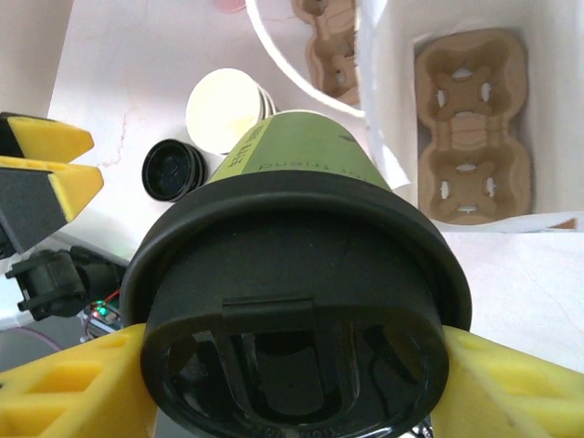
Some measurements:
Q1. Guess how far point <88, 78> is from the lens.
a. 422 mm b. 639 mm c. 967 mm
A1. b.

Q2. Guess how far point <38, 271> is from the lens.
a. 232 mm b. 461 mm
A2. b.

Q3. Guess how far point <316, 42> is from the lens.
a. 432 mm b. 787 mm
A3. a.

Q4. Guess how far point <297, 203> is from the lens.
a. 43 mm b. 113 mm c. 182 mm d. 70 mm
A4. d.

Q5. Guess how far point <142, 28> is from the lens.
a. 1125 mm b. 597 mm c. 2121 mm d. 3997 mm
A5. b.

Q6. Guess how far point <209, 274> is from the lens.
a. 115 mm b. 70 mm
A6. b.

